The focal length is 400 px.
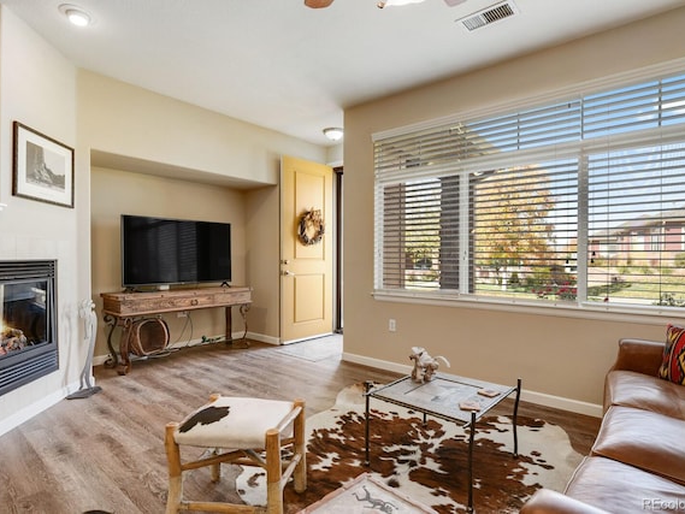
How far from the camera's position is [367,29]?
2776 mm

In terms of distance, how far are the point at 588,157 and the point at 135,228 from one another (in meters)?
4.02

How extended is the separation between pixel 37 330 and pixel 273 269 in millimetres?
2561

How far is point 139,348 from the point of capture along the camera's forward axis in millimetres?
3847

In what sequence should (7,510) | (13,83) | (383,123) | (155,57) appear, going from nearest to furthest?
(7,510)
(13,83)
(155,57)
(383,123)

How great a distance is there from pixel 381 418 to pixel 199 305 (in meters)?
2.47

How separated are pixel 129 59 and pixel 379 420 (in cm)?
338

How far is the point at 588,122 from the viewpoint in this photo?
113 inches

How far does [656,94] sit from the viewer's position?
8.61ft

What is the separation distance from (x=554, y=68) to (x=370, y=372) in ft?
9.69

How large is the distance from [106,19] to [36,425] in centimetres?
275

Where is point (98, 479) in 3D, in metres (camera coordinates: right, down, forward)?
(-1.22, 1.11, 1.96)

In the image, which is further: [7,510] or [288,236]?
[288,236]

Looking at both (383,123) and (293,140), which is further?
(293,140)

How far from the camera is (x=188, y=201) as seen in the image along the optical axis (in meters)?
4.80

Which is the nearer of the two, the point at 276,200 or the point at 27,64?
the point at 27,64

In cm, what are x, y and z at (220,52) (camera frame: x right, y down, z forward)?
(-95, -159, 307)

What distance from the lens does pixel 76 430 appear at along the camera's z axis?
99.2 inches

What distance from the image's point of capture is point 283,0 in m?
2.45

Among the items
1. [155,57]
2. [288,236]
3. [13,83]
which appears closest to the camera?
[13,83]

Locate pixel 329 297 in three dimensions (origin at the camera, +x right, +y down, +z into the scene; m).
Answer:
(-0.19, 0.57, 5.56)

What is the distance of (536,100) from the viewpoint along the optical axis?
3.04m

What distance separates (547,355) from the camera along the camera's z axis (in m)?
3.01
